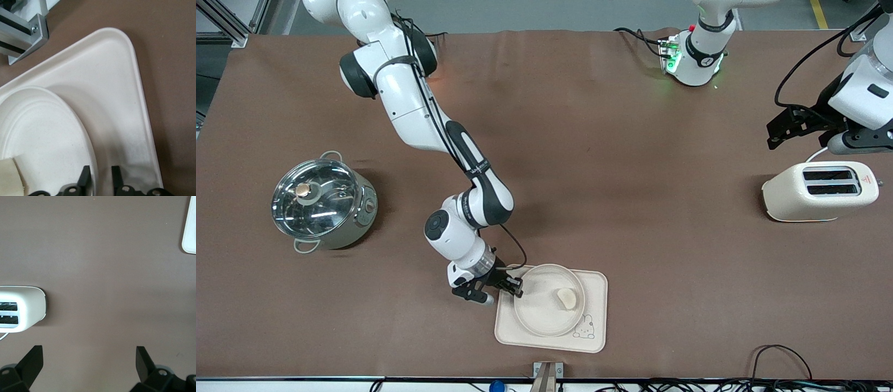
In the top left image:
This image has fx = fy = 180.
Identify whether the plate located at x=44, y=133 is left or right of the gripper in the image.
Left
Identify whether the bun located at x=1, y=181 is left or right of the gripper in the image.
Left
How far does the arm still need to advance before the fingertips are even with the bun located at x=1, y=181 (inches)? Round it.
2in
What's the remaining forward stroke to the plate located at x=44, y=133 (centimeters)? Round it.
6cm
